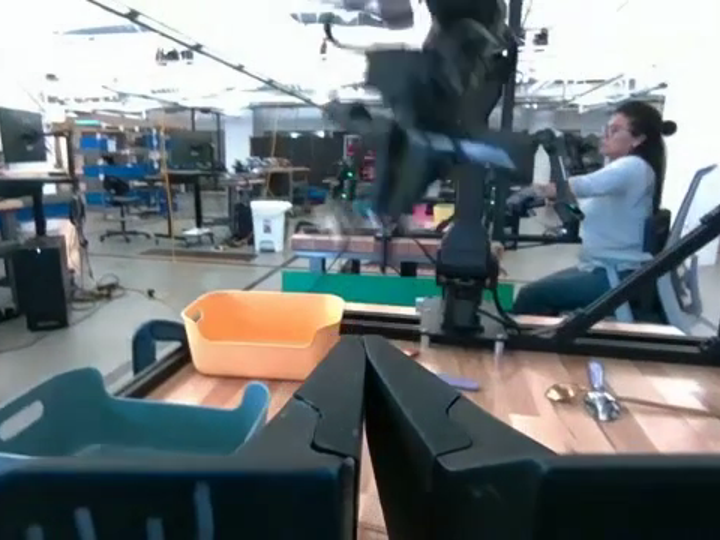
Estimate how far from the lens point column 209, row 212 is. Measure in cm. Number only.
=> 594.8
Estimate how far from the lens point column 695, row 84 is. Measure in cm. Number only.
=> 441.8
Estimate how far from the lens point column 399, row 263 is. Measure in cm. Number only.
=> 179.5
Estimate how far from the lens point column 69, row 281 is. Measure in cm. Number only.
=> 337.3
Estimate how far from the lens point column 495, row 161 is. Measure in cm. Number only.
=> 38.4
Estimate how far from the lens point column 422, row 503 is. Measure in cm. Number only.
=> 6.7
